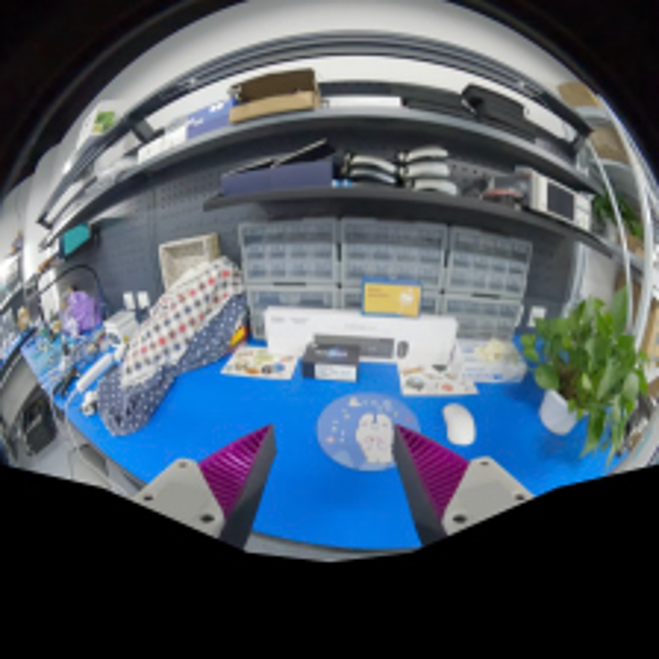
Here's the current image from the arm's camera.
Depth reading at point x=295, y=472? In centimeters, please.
41.1 centimeters

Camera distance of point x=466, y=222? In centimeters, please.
69.8 centimeters

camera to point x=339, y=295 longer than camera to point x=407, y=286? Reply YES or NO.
YES

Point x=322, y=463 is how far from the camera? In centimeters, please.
43.1 centimeters

